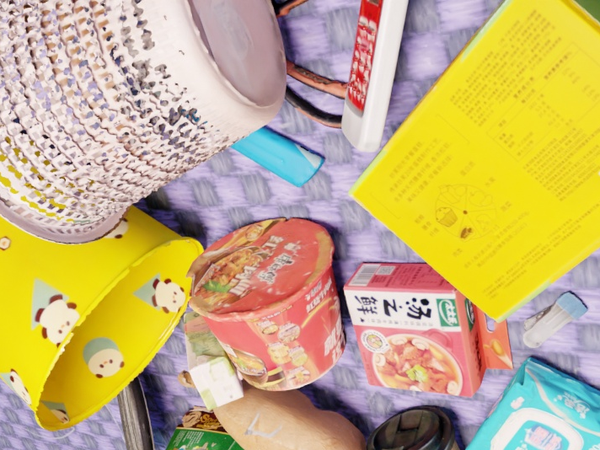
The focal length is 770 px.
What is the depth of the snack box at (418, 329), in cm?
68.3
